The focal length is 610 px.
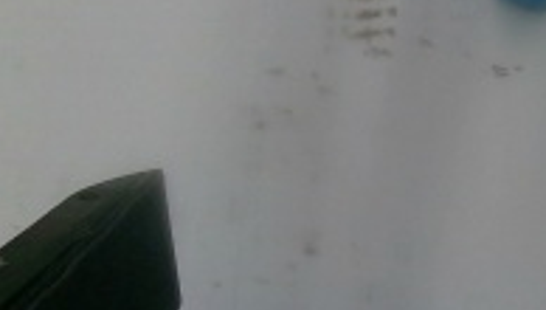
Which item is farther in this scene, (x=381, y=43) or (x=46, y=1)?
(x=46, y=1)

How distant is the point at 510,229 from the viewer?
0.311 m

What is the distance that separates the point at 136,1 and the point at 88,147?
9.0 cm

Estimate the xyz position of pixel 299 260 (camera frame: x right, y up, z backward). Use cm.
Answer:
(1.6, -5.9, -34.4)

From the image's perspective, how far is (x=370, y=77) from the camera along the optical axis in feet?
1.112

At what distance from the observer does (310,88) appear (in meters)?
0.349

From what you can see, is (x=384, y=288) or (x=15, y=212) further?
(x=15, y=212)

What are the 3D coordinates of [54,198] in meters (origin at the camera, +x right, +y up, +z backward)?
(-0.125, -0.026, -0.391)

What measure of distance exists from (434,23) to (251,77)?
0.353 ft

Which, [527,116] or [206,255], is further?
[206,255]

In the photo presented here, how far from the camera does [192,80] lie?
14.55 inches

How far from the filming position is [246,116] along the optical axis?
1.177 ft

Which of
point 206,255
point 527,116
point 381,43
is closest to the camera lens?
point 527,116

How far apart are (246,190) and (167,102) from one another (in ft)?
0.228

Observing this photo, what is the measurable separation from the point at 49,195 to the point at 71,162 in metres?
0.024

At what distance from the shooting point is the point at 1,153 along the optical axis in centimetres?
40.3

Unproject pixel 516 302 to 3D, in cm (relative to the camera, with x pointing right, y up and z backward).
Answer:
(13.0, -7.9, -30.8)

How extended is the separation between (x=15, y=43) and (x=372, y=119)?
222 mm

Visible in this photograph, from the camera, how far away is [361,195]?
0.336 meters

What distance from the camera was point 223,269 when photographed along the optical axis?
357 millimetres

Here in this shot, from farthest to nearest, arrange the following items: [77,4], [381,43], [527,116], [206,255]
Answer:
[77,4] → [206,255] → [381,43] → [527,116]

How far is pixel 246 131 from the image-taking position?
0.358 meters

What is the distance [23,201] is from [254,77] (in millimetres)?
158
